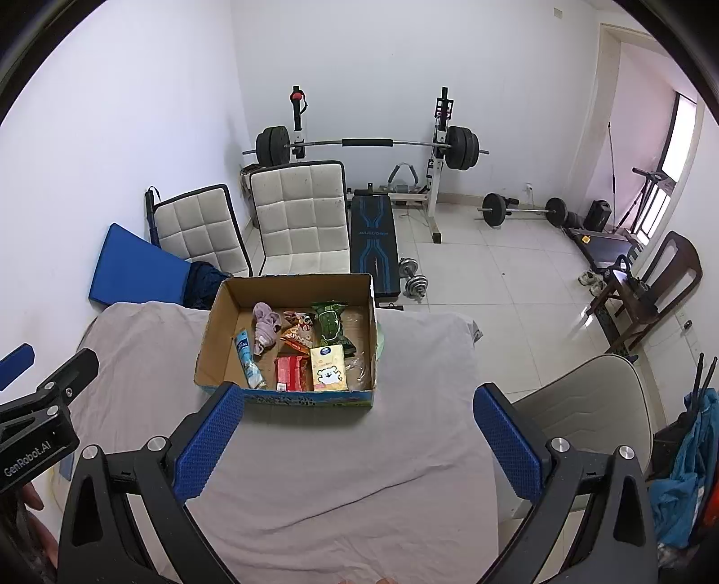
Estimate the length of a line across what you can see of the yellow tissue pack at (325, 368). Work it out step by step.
Actual size ≈ 6.1 cm
Edge pixels: (312, 370), (344, 367)
Size in the image = √((344 − 312)² + (370 − 367)²) = 32 px
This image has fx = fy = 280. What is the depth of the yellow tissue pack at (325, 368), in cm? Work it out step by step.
Depth = focal length × actual size / size in the image = 280 × 6.1 / 32 = 53.4 cm
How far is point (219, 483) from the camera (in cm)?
39.0
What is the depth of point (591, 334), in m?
1.360
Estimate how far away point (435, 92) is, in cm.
151.7
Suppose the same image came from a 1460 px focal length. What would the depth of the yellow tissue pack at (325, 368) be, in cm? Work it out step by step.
Depth = focal length × actual size / size in the image = 1460 × 6.1 / 32 = 278.3 cm
